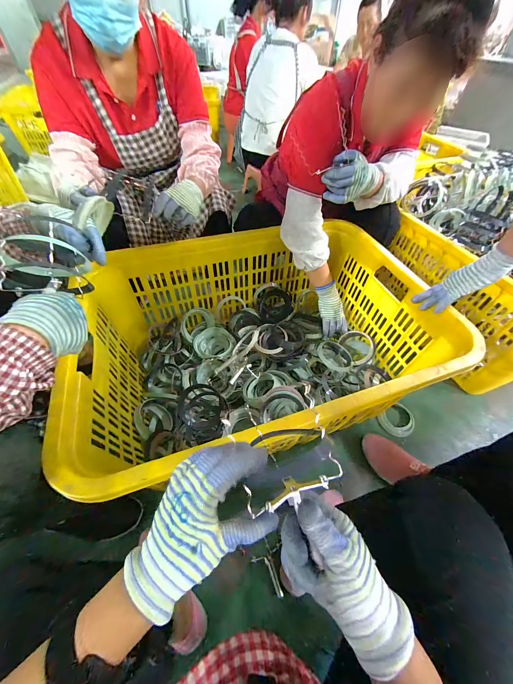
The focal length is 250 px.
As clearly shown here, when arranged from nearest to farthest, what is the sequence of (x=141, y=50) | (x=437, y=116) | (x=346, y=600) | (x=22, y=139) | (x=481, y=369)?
(x=346, y=600), (x=141, y=50), (x=481, y=369), (x=437, y=116), (x=22, y=139)

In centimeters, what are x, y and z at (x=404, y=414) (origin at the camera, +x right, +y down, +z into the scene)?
(49.5, 24.2, 84.5)

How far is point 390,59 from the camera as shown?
0.51 m

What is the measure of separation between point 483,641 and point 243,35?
2.93m

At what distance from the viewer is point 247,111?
1.48 metres

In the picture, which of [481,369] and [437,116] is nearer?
[481,369]

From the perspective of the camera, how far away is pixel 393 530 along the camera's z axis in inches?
14.75

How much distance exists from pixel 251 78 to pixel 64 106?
3.923 feet

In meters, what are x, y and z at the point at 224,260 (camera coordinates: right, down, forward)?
(-0.100, -0.254, 0.789)

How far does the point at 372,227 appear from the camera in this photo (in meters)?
0.81

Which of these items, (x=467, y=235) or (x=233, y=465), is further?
(x=467, y=235)

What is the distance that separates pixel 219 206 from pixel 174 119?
0.28 m

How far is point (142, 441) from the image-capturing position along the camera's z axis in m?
0.67

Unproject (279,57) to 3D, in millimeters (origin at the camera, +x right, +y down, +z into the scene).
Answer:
(116, -1439, 1278)

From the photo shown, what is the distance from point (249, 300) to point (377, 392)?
606 millimetres

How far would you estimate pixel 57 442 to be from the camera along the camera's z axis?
0.37 metres

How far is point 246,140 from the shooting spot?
5.159 ft

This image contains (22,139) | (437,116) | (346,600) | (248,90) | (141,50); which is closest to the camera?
(346,600)

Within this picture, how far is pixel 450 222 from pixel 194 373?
1.03 m

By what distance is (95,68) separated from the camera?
2.137 ft

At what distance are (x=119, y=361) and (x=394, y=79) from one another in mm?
916

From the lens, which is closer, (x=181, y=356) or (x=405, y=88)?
(x=405, y=88)

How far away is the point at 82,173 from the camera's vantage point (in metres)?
0.68
